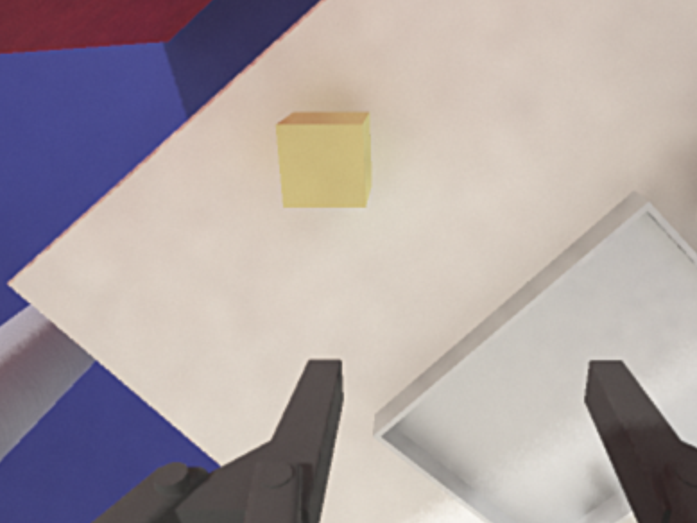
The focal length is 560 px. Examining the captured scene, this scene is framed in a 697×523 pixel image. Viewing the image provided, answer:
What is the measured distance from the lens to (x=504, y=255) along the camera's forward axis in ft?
1.20

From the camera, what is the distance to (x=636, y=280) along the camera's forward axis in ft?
1.18

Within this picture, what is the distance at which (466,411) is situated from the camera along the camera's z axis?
417 millimetres

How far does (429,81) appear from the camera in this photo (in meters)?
0.33

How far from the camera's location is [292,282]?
0.39 metres

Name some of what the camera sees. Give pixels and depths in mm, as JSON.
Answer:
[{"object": "block", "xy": [325, 158], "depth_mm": 307}, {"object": "tray", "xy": [534, 377], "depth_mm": 399}]

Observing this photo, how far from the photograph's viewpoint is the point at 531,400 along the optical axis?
1.335 feet

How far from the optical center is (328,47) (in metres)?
0.33

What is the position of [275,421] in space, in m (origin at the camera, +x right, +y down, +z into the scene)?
(-0.052, 0.121, 0.443)

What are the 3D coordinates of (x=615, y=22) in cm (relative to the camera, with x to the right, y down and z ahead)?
(15.7, -14.0, 30.1)

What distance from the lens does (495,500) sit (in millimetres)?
448
